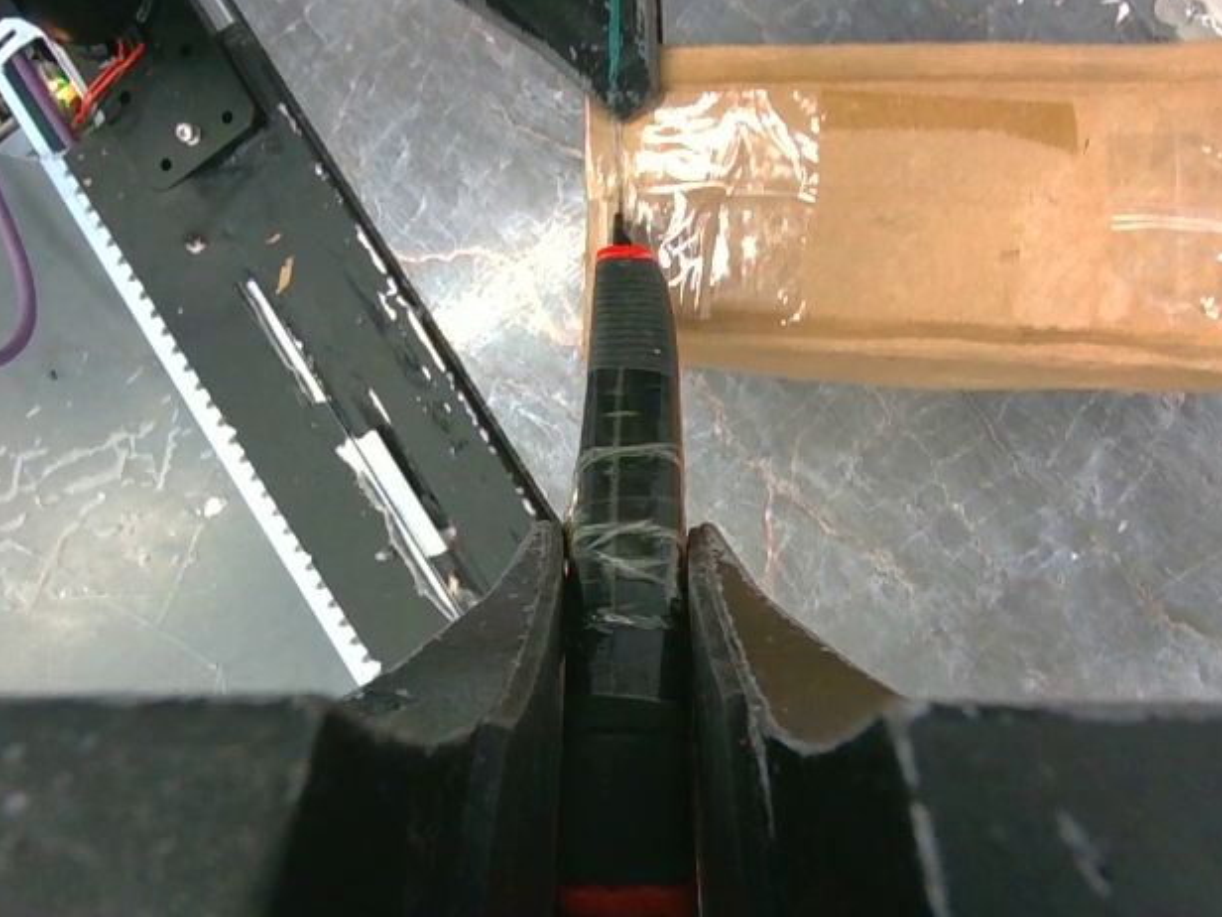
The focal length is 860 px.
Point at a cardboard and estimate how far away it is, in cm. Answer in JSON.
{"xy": [939, 213], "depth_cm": 20.0}
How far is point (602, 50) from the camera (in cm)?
19.8
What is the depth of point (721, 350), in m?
0.215
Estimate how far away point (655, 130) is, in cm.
20.9
